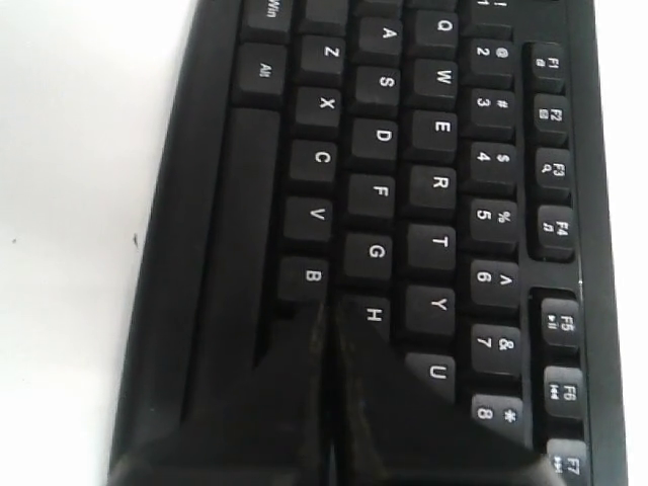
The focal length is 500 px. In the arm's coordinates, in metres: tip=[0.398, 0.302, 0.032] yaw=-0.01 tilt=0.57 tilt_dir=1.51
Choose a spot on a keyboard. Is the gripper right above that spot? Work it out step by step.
Keyboard: pixel (390, 157)
Going straight down, the gripper lands at: (323, 357)
Error right in the image ≈ 0.020 m
Error up in the image ≈ 0.062 m
Image right, in the arm's axes = (cos(yaw), sin(yaw)) = (cos(-0.01), sin(-0.01)) = (1.000, -0.010)
Image up, in the arm's axes = (-sin(yaw), cos(yaw)) = (0.010, 1.000)
Move = error right × image right + error up × image up = 0.020 × (1.000, -0.010) + 0.062 × (0.010, 1.000) = (0.021, 0.062) m
Target = tip + move = (0.398, 0.302) + (0.021, 0.062) = (0.419, 0.364) m
Distance to move = √(0.021² + 0.062²) = 0.065 m
Lined up (within 0.02 m)? 0.065 ≥ 0.02, so no
